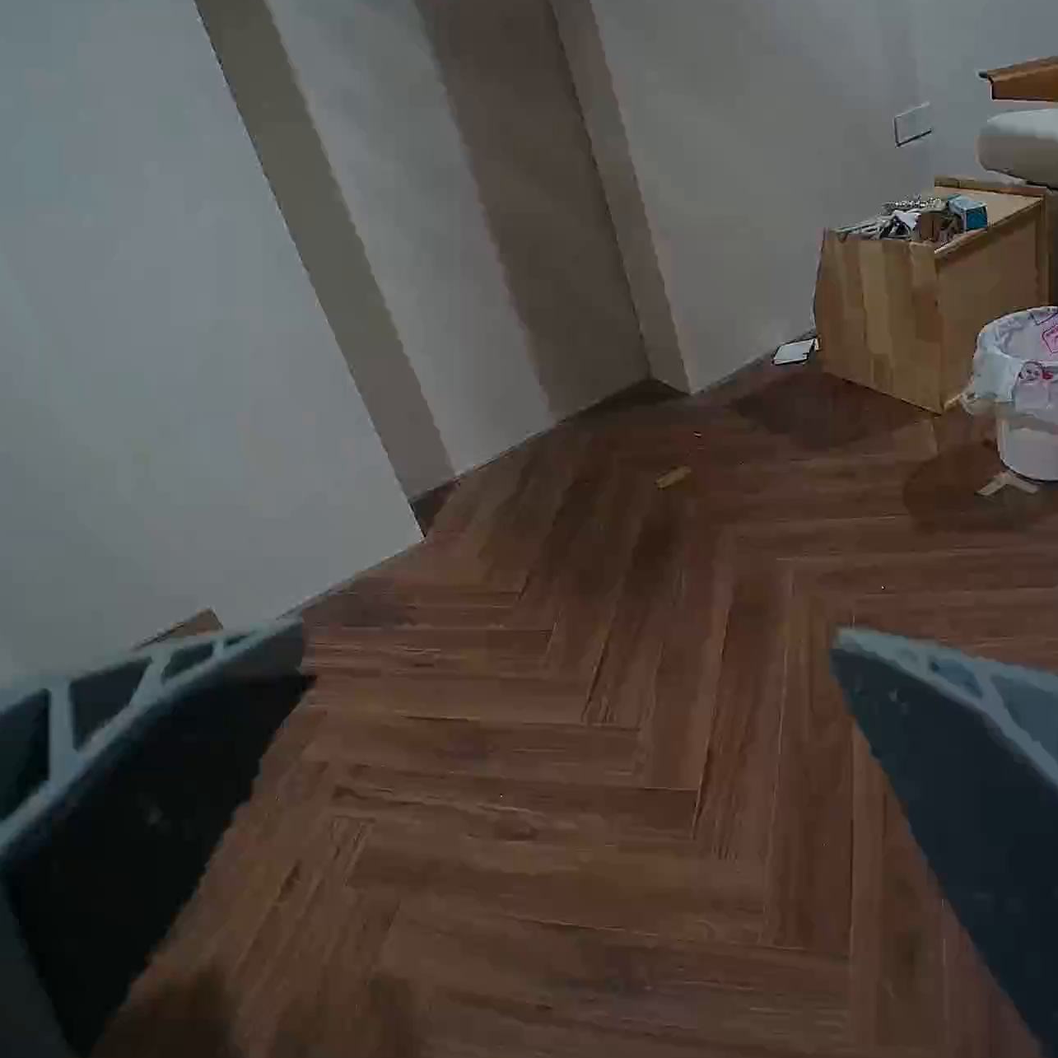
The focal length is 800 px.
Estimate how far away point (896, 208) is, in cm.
178.8
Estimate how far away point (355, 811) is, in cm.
124.4
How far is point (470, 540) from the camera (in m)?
1.821
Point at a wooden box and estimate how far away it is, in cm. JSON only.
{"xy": [904, 312], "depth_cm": 167.8}
